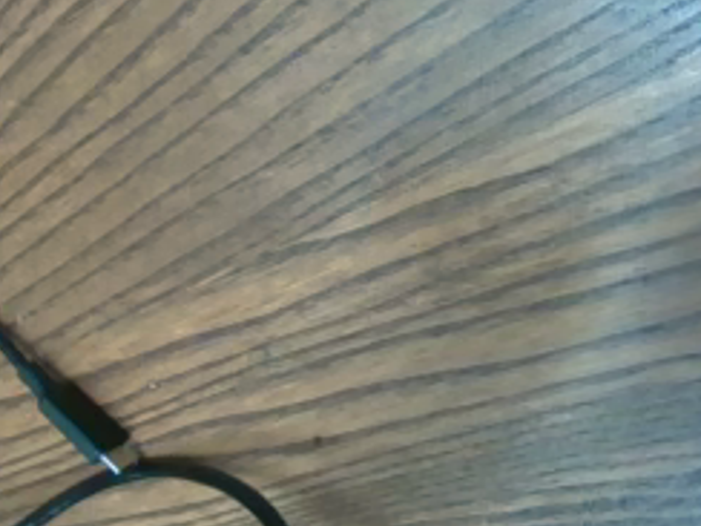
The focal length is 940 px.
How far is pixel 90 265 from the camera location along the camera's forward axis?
238 mm

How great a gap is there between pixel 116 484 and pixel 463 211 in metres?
0.126

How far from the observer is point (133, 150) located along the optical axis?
0.224m

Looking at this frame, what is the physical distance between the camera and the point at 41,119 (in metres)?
0.234

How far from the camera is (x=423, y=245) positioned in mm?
198

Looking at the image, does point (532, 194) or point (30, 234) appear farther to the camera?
point (30, 234)

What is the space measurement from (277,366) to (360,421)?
0.078 ft

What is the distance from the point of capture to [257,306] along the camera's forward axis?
0.219m

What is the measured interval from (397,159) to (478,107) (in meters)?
0.020

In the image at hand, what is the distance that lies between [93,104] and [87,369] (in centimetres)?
7.1

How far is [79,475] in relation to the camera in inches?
10.14

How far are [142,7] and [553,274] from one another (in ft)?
0.364

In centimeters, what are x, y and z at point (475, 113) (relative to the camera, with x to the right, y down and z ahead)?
(2.4, -3.0, 18.7)

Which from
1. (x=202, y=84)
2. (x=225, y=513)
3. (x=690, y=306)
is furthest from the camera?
(x=225, y=513)

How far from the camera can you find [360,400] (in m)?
0.213

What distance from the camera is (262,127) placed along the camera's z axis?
20.8cm

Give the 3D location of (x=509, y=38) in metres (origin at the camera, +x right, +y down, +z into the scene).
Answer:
(0.030, -0.043, 0.181)

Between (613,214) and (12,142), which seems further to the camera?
(12,142)

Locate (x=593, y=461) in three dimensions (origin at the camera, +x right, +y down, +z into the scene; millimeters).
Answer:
(49, 40, 193)

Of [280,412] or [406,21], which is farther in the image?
[280,412]

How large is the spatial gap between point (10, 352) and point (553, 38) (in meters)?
0.168

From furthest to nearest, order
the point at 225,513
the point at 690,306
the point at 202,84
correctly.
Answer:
the point at 225,513 > the point at 202,84 > the point at 690,306

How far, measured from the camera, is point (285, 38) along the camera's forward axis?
20.1 centimetres
